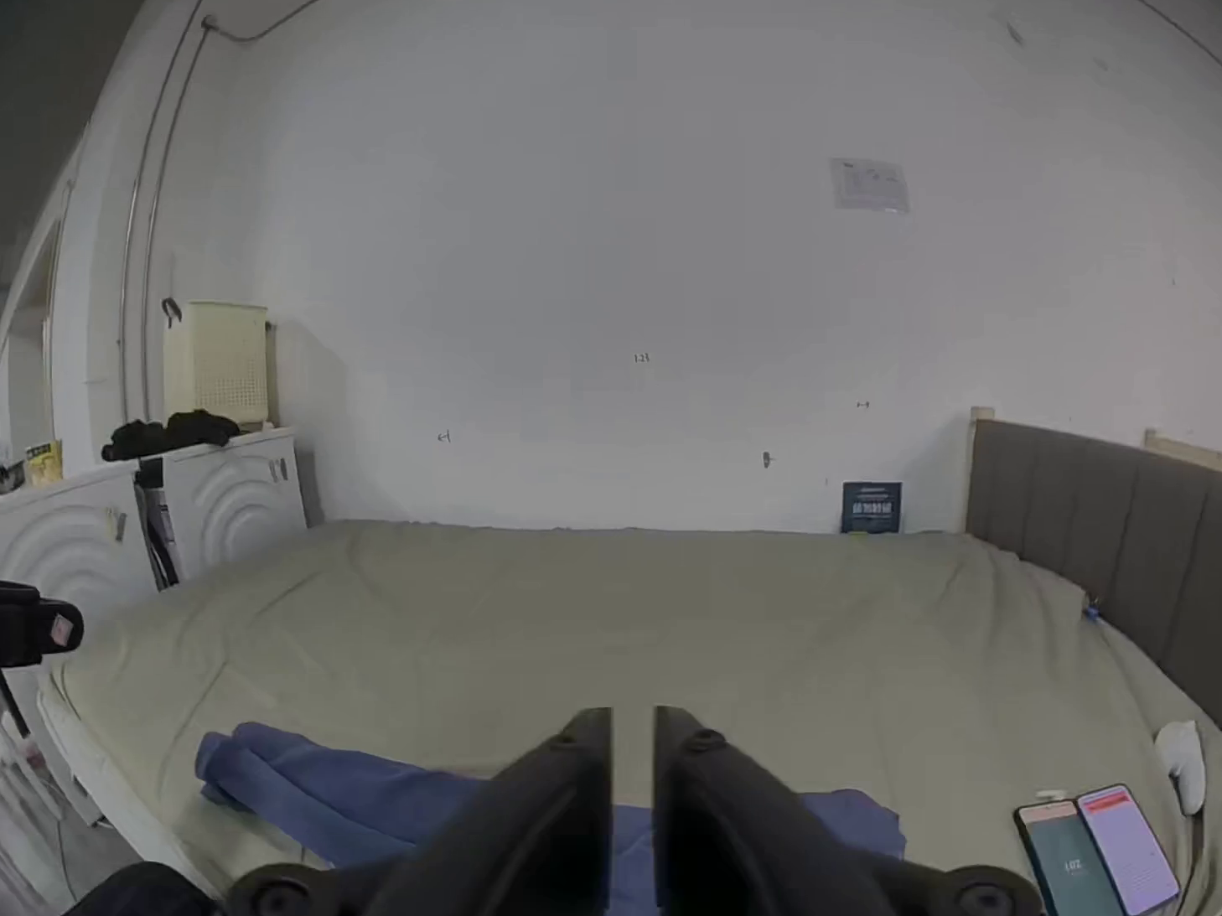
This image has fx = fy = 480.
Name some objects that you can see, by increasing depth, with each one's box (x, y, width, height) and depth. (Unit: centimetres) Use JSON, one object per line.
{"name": "white cabinet", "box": [161, 428, 145, 153], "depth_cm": 118.1}
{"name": "dark blue box", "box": [841, 482, 61, 51], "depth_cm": 125.4}

